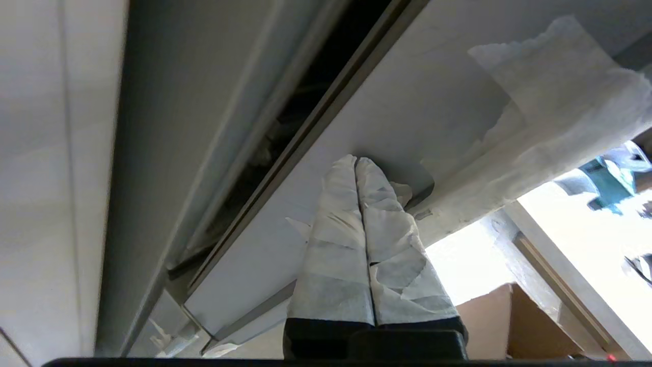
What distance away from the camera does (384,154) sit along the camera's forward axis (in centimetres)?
15.5
